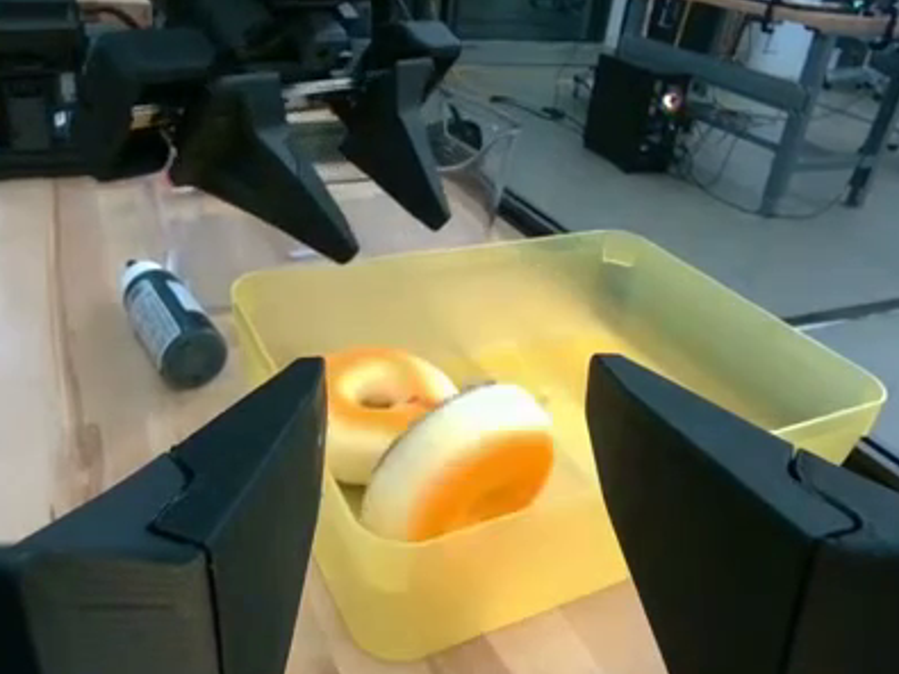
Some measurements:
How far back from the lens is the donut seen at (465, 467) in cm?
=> The donut seen at (465, 467) sits about 25.3 cm away.
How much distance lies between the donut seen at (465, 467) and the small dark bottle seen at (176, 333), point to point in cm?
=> My estimate is 18.6 cm.
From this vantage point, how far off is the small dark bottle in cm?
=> It's 37.5 cm away.
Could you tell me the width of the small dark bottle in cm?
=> About 3.5 cm across.
